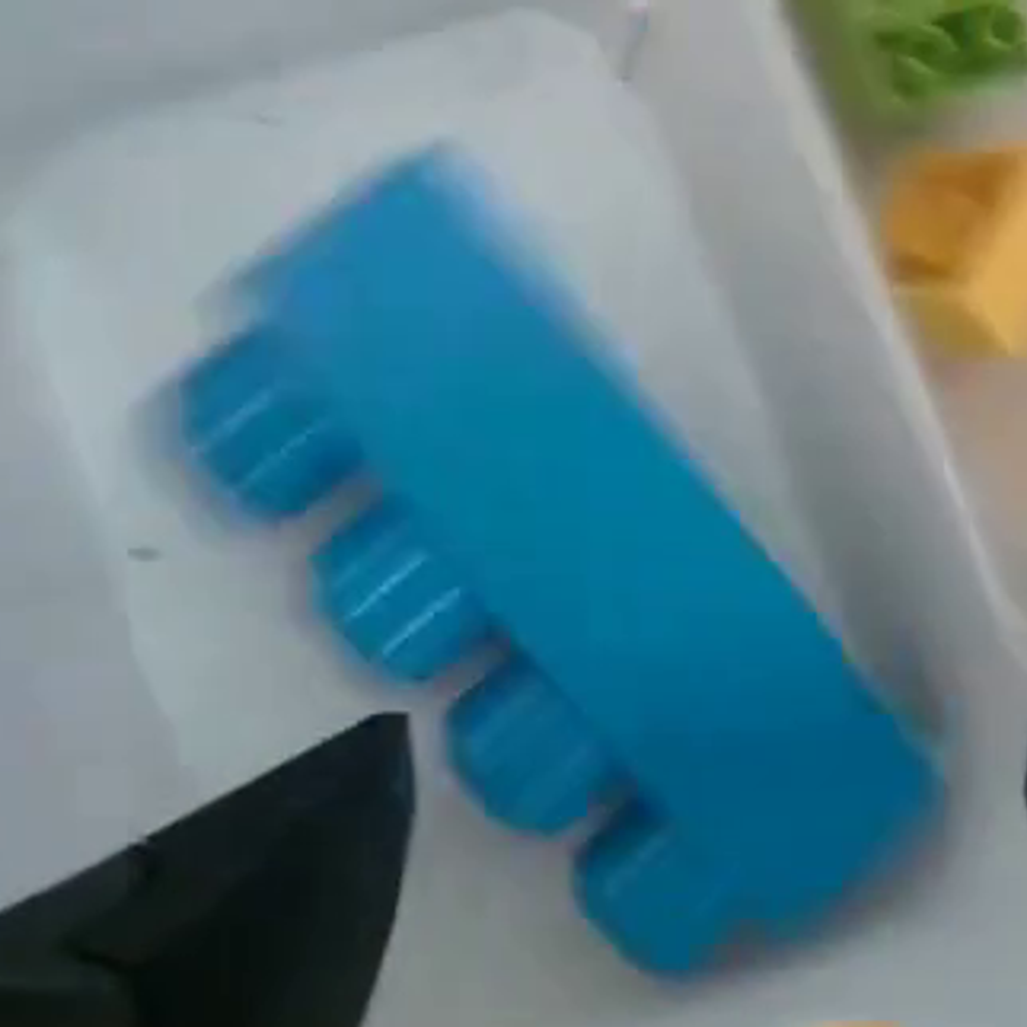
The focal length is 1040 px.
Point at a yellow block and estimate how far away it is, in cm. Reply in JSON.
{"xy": [990, 218], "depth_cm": 17.0}
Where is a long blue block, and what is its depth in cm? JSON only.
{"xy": [677, 706], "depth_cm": 15.9}
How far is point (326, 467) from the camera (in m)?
0.157
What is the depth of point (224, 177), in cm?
18.6
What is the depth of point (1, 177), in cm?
16.7
